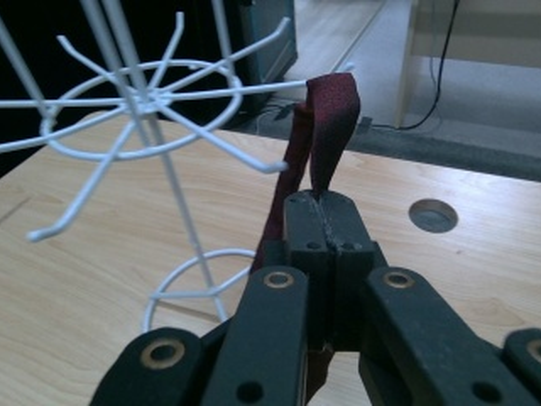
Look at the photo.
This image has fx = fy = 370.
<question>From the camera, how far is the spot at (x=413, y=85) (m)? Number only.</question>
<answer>1.61</answer>
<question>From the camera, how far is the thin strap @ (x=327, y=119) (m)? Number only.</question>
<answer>0.10</answer>
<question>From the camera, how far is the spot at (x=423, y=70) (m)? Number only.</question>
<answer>1.59</answer>
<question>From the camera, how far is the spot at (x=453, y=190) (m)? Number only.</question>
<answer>0.40</answer>
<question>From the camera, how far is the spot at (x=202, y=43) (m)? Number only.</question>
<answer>1.55</answer>
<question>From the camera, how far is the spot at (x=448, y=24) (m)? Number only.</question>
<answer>1.24</answer>
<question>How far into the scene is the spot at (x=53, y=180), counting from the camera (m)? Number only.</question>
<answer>0.50</answer>
